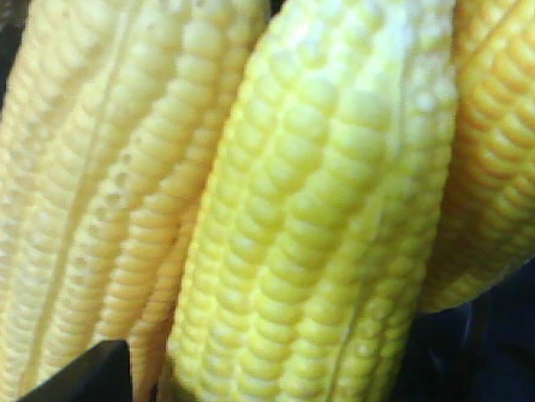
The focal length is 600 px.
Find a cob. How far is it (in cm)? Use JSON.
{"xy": [319, 214], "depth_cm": 9.6}
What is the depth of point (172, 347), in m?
0.123
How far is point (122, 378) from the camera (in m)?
0.103
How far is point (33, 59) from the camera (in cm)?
10.8
